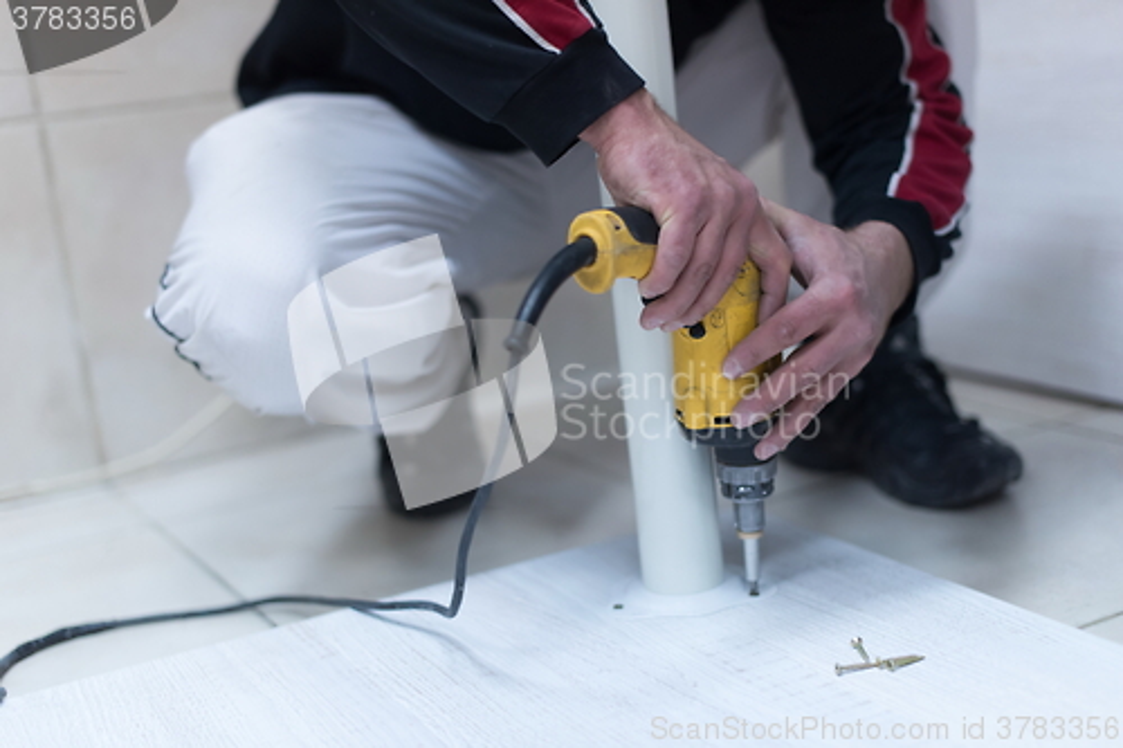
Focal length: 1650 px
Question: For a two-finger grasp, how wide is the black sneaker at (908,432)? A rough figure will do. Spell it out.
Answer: twelve centimetres

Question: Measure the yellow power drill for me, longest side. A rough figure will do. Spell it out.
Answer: thirty centimetres

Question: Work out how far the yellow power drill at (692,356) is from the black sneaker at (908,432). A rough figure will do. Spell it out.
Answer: thirty-eight centimetres

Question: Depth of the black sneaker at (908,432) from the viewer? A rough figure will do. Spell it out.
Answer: one hundred fifty centimetres

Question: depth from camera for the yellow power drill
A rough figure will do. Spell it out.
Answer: one hundred nineteen centimetres

